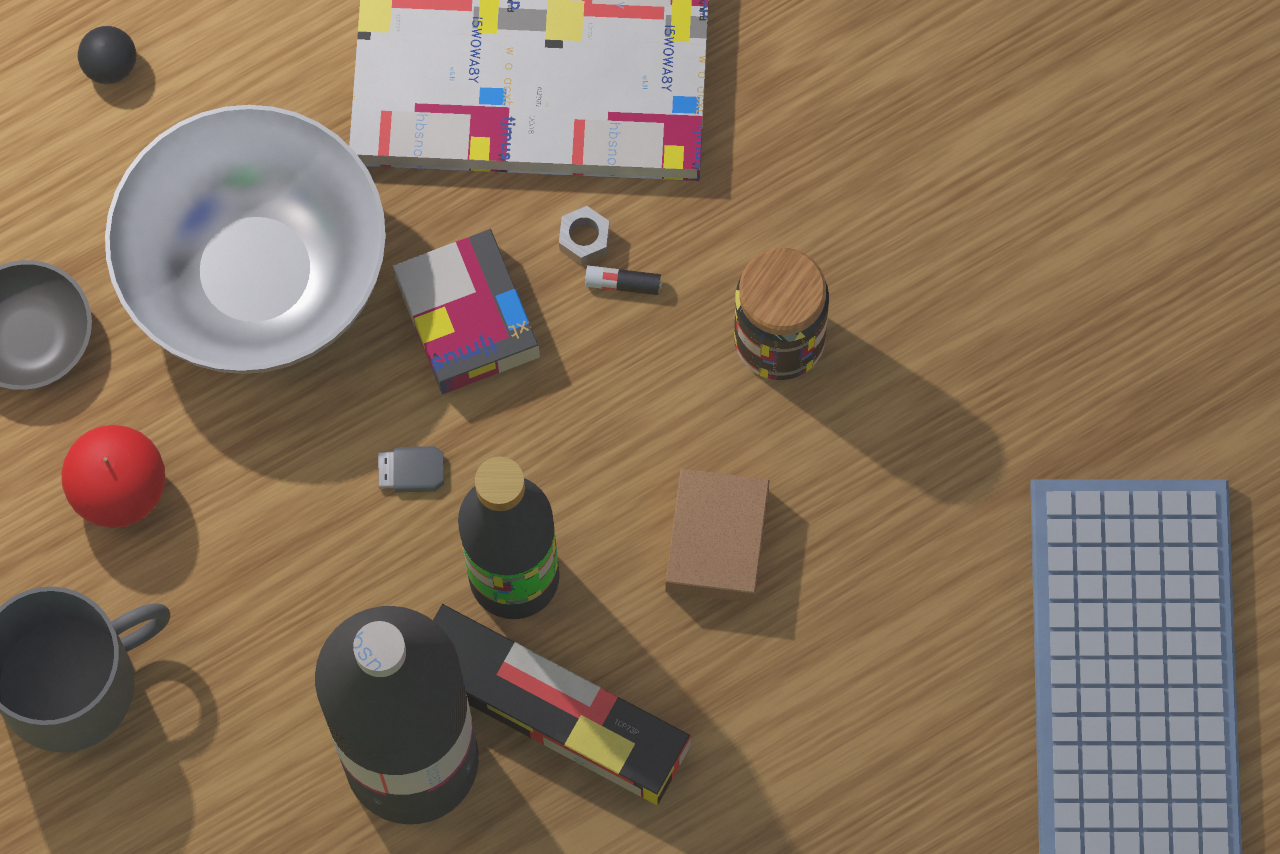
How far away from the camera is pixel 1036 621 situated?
2.89 metres

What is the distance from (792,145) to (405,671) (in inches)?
22.44

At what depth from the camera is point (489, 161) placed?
2.98 m

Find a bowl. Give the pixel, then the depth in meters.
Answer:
[40, 324], 2.963 meters

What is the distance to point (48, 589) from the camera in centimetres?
283.0

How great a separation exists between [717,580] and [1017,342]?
26.6cm

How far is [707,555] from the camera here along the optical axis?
2887 millimetres

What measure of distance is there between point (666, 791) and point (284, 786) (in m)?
0.25

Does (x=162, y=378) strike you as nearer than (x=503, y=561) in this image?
No

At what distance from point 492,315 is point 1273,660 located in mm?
563

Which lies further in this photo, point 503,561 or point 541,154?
point 541,154

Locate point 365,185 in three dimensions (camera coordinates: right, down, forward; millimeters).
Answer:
(-182, -160, 2929)

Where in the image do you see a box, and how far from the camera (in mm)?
[564,709], 2851 mm

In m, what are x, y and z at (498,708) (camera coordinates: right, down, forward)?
(-0.091, 0.182, 2.851)

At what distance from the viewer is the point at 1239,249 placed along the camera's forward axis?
2.97 metres

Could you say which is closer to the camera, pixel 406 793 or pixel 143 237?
pixel 406 793

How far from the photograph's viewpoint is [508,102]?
298.3cm

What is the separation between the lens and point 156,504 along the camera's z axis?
290.2 centimetres

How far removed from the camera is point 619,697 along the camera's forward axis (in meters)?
2.85
